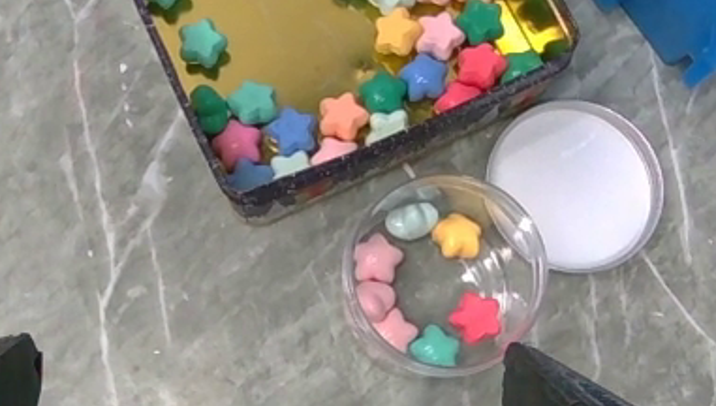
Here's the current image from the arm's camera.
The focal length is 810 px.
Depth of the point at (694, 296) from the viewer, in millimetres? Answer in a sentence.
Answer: The point at (694, 296) is at a depth of 399 millimetres.
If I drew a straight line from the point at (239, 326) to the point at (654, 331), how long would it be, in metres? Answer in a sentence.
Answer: The Euclidean distance from the point at (239, 326) to the point at (654, 331) measures 0.198 metres.
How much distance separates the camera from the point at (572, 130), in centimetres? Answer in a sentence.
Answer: The camera sees the point at (572, 130) at a depth of 41.1 centimetres.
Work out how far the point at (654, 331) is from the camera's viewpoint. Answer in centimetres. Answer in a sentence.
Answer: The range from the camera to the point at (654, 331) is 39.3 centimetres.
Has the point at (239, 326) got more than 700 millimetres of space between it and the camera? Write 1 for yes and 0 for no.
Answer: 0
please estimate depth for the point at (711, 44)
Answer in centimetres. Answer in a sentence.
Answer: The point at (711, 44) appears at a camera distance of 37.7 centimetres.
